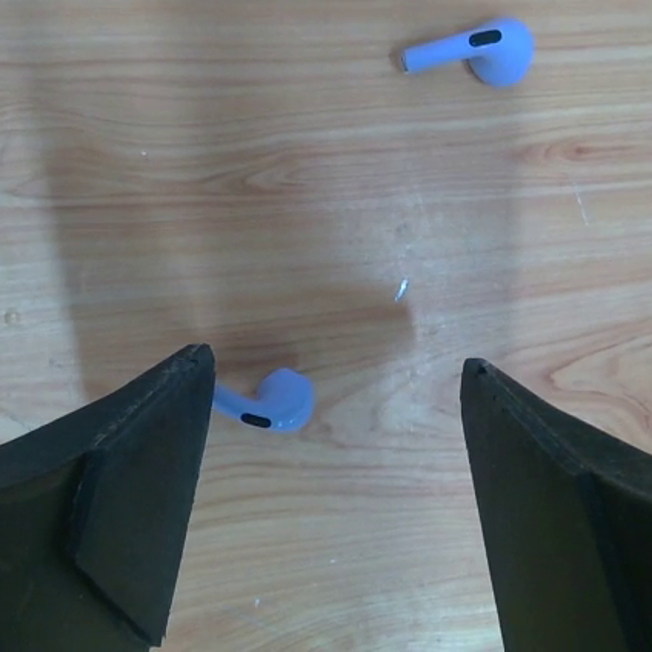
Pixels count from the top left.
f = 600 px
Input: After going 14 centimetres forward, am I still short of the tiny purple earbud at pixel 498,48?
Output: No
Input: Please say distance from gripper finger tip until the white earbud at pixel 283,405. In centimeters, please.
Output: 2.0 centimetres
Input: Does reaching the tiny purple earbud at pixel 498,48 mean moving the hand left or right?
Output: Right
